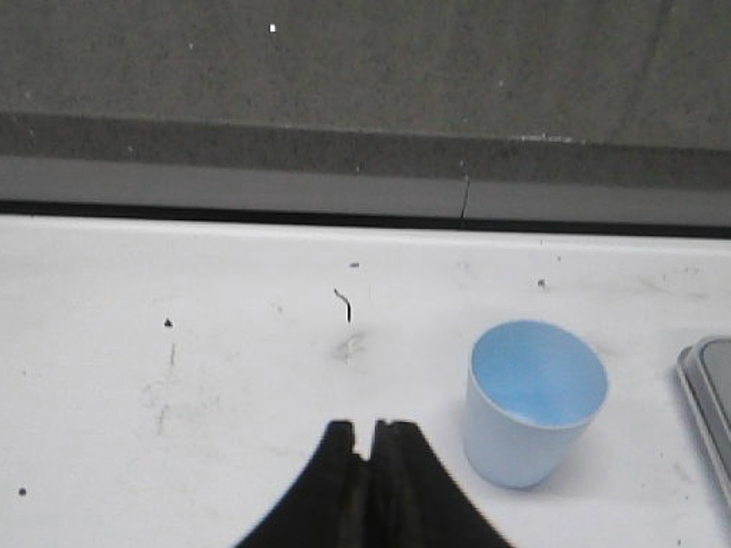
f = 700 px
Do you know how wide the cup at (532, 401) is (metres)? around 0.070 metres
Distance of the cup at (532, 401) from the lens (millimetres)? around 449 millimetres
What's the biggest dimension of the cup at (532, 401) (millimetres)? around 100 millimetres
